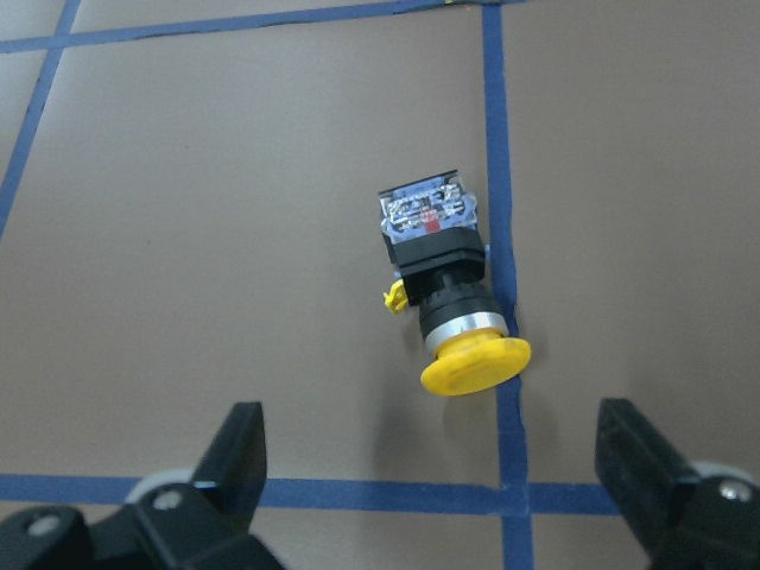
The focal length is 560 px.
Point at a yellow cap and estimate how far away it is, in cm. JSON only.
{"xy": [479, 359], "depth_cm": 17.5}
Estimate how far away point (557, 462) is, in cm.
19.1
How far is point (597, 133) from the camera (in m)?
0.241
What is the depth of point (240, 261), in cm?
24.1
